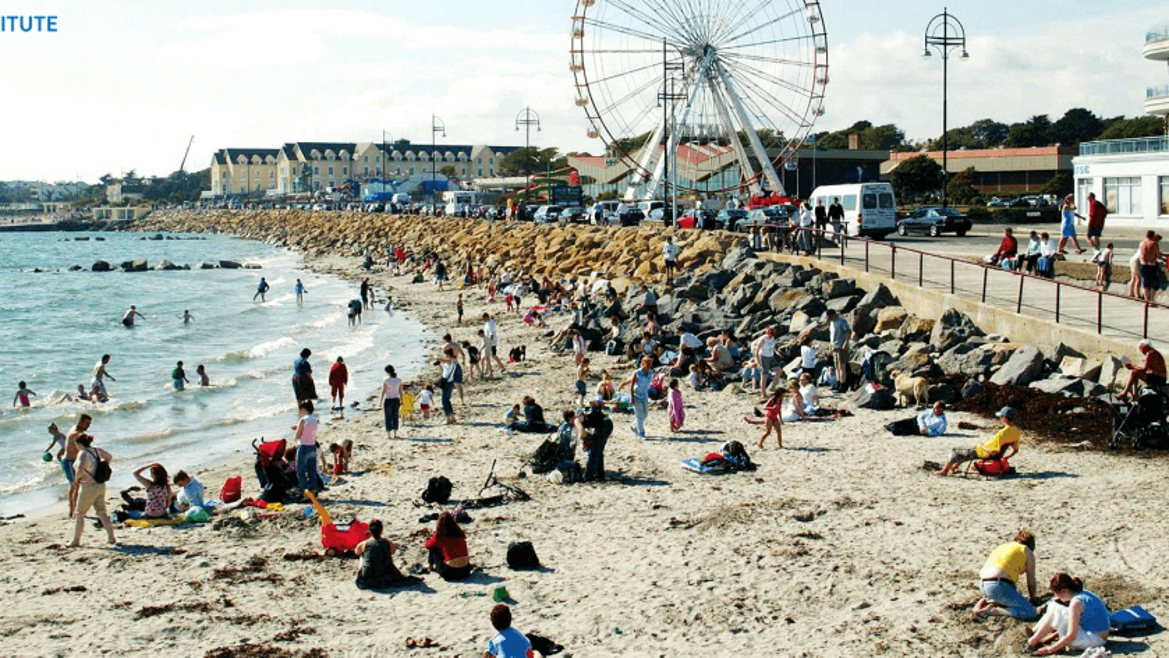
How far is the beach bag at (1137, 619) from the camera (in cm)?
828.1
